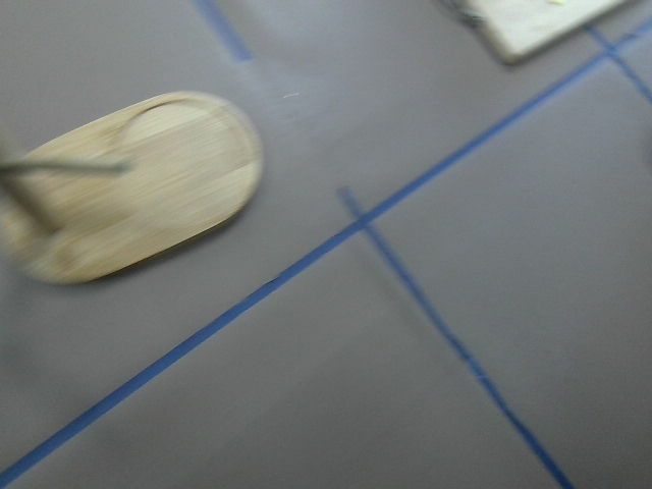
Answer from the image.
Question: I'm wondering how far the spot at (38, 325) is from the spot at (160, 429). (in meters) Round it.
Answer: About 0.13m

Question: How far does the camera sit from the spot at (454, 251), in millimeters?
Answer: About 442mm

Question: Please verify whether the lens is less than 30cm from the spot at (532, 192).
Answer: No

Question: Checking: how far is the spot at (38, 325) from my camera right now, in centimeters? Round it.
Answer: About 37cm

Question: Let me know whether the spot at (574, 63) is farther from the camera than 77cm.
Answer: No

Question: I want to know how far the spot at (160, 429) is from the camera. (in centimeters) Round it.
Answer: About 37cm

